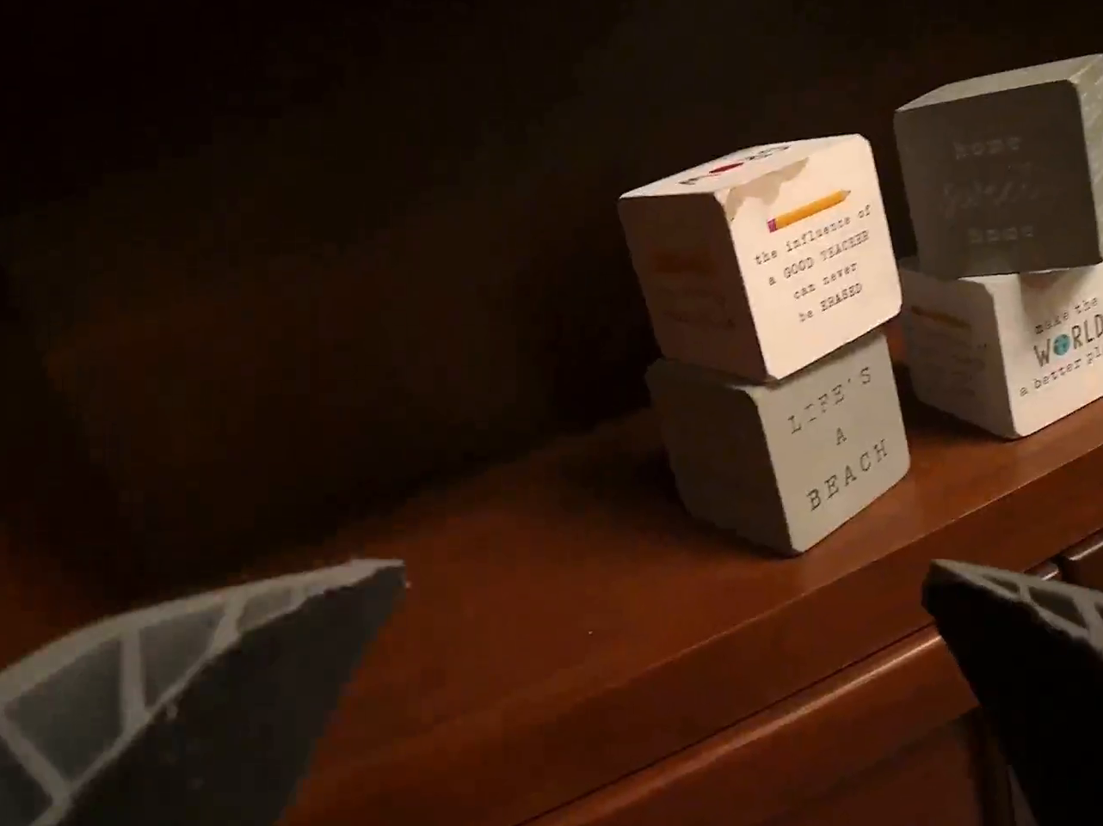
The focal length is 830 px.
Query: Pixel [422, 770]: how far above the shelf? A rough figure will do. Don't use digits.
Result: Zero inches.
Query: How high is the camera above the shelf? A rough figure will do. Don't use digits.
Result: Seven inches.
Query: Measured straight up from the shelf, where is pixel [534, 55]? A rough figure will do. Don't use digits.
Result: Nine inches.
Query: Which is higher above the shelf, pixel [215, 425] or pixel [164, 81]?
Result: Pixel [164, 81].
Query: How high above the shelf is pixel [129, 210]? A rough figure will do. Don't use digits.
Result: Nine inches.
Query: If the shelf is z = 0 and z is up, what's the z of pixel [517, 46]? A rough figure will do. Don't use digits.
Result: Nine inches.
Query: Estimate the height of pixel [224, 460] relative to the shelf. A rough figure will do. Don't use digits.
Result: Two inches.
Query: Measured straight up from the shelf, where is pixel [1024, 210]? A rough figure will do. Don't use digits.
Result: Four inches.
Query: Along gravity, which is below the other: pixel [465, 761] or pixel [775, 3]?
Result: Pixel [465, 761].
